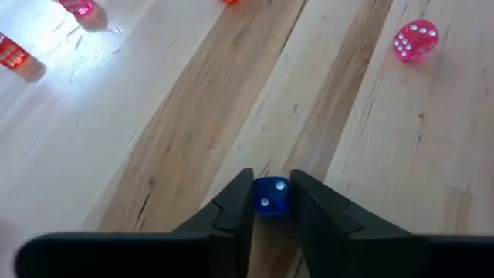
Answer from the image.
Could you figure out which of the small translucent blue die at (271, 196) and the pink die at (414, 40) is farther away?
pink die
